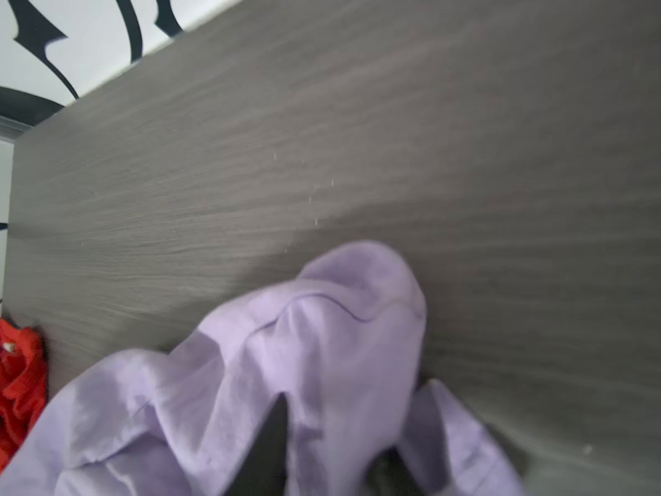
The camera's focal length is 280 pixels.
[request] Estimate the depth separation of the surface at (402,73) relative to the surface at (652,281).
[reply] 4.5 centimeters
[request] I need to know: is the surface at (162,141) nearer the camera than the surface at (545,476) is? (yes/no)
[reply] no
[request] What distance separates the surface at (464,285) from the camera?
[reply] 11.3 centimeters
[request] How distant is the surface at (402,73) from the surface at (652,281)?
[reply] 11.8 centimeters
